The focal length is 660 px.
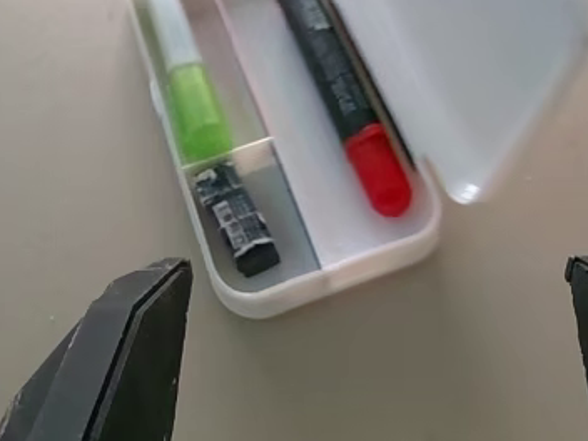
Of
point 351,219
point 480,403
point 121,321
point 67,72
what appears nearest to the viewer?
point 121,321

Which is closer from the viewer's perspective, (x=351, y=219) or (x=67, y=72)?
(x=351, y=219)

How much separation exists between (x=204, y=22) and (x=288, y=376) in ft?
0.570

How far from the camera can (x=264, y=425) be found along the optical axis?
218 mm

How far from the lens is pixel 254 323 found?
0.781 feet

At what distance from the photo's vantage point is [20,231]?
0.882 ft

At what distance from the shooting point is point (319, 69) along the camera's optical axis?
0.271 meters

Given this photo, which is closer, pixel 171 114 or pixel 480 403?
pixel 480 403

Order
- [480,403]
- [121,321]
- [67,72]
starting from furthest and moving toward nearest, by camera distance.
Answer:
[67,72], [480,403], [121,321]

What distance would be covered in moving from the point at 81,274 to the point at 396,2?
16.1 centimetres

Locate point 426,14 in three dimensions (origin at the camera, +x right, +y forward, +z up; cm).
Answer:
(4.8, 23.8, 7.5)

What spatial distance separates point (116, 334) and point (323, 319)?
0.482ft

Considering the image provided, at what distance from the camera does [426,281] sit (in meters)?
0.239

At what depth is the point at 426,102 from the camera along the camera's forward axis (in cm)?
24.2

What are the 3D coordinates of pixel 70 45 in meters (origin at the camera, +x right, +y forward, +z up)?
(-0.104, 0.317, 0.082)

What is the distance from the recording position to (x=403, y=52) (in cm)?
25.5

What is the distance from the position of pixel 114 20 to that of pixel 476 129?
193mm

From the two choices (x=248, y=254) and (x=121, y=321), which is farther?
(x=248, y=254)

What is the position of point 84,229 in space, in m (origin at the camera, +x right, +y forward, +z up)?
(-0.083, 0.266, -0.004)

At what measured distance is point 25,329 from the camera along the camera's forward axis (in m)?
0.247

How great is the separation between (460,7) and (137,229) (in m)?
0.146

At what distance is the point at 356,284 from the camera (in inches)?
9.49

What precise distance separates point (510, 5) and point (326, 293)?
0.113 m
